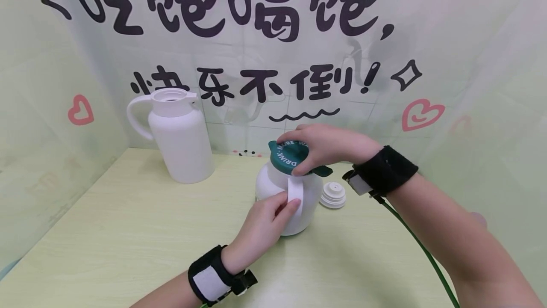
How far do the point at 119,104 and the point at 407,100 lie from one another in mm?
807

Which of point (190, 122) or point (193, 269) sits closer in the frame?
point (193, 269)

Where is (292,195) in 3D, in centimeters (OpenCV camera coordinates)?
(1.9, 8.0, 34.1)

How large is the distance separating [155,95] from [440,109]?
2.444ft

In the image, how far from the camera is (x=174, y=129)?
0.490m

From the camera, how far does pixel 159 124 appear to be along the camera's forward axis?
48.0cm

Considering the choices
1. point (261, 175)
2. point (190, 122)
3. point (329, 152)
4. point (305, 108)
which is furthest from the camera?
point (305, 108)

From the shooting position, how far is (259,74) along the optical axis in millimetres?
505

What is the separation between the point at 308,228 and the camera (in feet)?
1.701

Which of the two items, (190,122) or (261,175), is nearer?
(261,175)

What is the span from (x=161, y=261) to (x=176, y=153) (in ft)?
0.883

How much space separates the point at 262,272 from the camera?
1.448ft

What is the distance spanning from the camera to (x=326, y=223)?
534 millimetres

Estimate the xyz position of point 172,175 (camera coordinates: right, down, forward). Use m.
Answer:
(-0.307, 0.071, 0.576)

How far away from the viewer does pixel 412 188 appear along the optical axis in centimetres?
25.5

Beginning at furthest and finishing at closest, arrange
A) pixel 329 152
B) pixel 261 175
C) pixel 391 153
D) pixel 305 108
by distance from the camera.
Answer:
pixel 305 108 → pixel 261 175 → pixel 329 152 → pixel 391 153

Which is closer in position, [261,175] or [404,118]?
[261,175]

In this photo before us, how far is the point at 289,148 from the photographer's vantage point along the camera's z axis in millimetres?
381

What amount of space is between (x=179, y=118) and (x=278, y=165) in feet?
0.940

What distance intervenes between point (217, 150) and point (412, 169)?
1.930 ft

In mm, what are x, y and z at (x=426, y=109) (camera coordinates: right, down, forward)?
(410, -135, 577)

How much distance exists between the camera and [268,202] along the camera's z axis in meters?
0.320

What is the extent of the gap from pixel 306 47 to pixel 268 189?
0.354 metres
